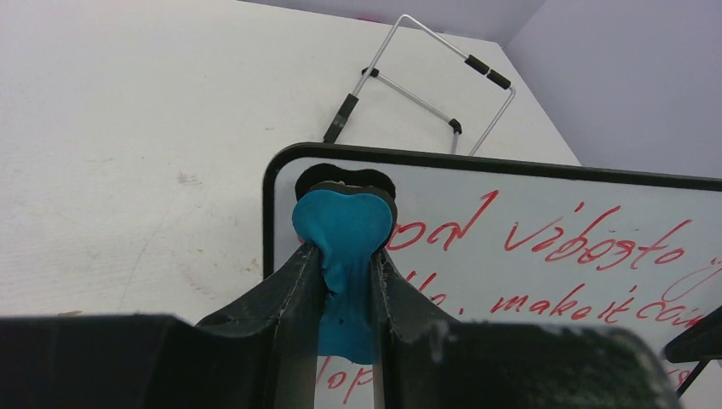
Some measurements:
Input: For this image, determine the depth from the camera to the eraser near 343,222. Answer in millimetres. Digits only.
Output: 123
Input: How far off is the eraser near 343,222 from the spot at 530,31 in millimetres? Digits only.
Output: 774
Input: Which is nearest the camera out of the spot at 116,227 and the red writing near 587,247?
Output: red writing near 587,247
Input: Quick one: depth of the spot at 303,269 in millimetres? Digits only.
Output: 111
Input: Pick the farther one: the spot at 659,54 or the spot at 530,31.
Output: spot at 530,31
